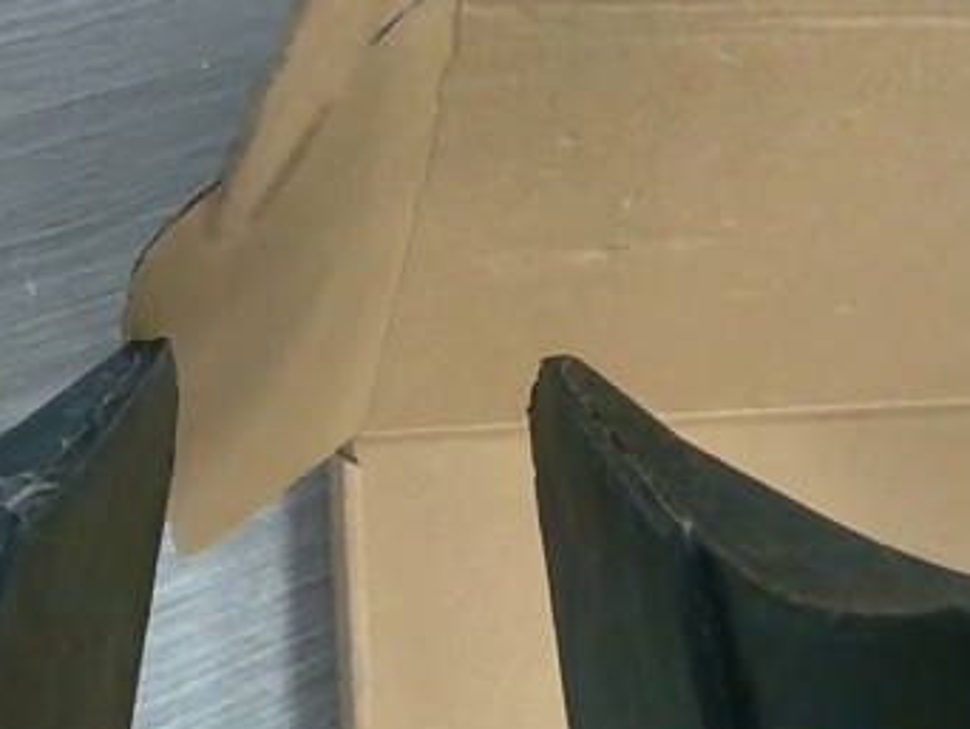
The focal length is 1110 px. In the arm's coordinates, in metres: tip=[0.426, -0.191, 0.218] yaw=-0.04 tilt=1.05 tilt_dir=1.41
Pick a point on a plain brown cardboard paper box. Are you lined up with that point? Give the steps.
Plain brown cardboard paper box: at (826, 106)
Where the gripper would land if it went straight down: (210, 382)
Gap right in the image ~ 0.078 m
Gap up in the image ~ 0.041 m
Image right, in the arm's axes = (cos(yaw), sin(yaw)) = (cos(-0.04), sin(-0.04)) = (0.999, -0.040)
Image up, in the arm's axes = (-sin(yaw), cos(yaw)) = (0.040, 0.999)
Move = gap right * image right + gap up * image up = 0.078 * (0.999, -0.040) + 0.041 * (0.040, 0.999) = (0.080, 0.038) m
Target = tip + move = (0.426, -0.191) + (0.080, 0.038) = (0.506, -0.153) m
Length of the move = sqrt(0.080**2 + 0.038**2) = 0.089 m
Lined up (within 0.02 m)? 0.089 >= 0.02, so no
